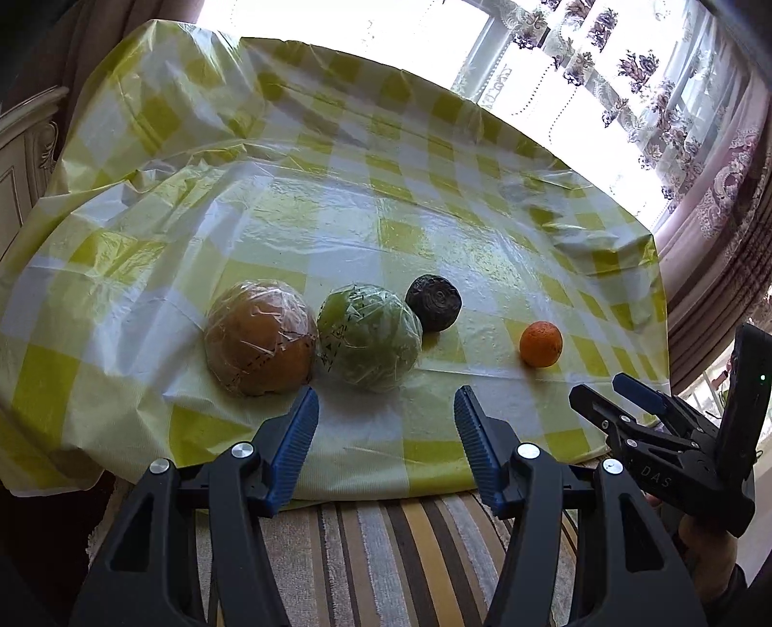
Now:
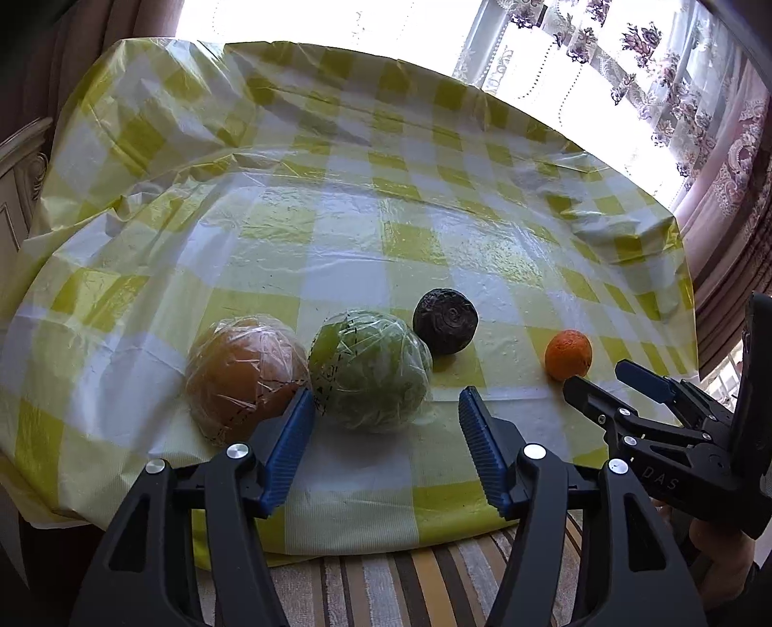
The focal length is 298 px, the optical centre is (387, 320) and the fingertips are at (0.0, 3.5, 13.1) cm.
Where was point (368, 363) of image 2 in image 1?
[373, 324]
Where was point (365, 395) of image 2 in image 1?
[369, 351]
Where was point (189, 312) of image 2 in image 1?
[206, 276]
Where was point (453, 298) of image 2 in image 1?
[441, 283]
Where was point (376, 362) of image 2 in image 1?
[379, 324]
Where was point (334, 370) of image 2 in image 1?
[344, 329]
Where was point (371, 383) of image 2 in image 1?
[375, 341]
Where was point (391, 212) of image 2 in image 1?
[386, 210]
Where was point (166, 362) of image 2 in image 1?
[186, 314]
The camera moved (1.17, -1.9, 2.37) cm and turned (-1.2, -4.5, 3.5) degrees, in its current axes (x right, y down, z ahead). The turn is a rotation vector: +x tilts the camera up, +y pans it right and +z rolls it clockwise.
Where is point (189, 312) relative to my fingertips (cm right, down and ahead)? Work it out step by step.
In image 1: (206, 276)
Lens distortion: too large to triangulate
Estimated depth ~ 13.8 cm
Right of the camera ~ -11.0 cm
Down from the camera ~ -0.4 cm
From the fingertips = (right, down, depth) - fingertips = (-11.0, -0.4, 13.8) - (0.0, 3.5, 13.1) = (-11.0, -3.9, 0.7) cm
Is that point where the fingertips would close? no
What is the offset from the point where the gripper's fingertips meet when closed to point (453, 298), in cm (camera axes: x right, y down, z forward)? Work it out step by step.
In image 1: (441, 283)
Lens distortion: small
Corrected for the turn = (441, 283) rotated by (1.2, 4.5, -3.5) degrees = (463, 272)
Disparity in y = 272 - 298 = -26 px
Pixels from centre = 272 - 320 = -48 px
Depth = (focal length * move down - pixels from centre * move ahead) / disparity = (298 * (-1.9) - (-48) * 2.37) / (-26) = (-566.2 - (-113.76)) / (-26) = -452.44 / (-26) = 17.4 cm
Right of the camera = (x - centre x) * depth / focal length = (453 - 387) * 17.4 / 298 = 3.9 cm
Down from the camera = (y - centre y) * depth / focal length = (298 - 320) * 17.4 / 298 = -1.3 cm
From the fingertips = (right, down, depth) - fingertips = (3.9, -1.3, 17.4) - (0.0, 3.5, 13.1) = (3.9, -4.8, 4.3) cm
Is that point where the fingertips would close? no
